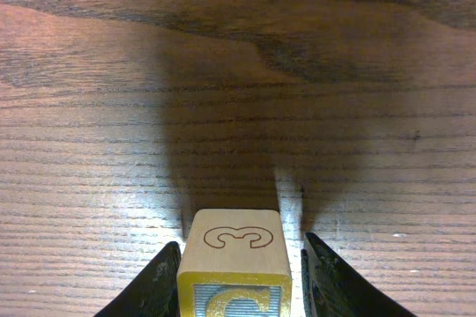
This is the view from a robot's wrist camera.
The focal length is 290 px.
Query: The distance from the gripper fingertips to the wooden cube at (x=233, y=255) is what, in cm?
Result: The wooden cube at (x=233, y=255) is 1.8 cm away.
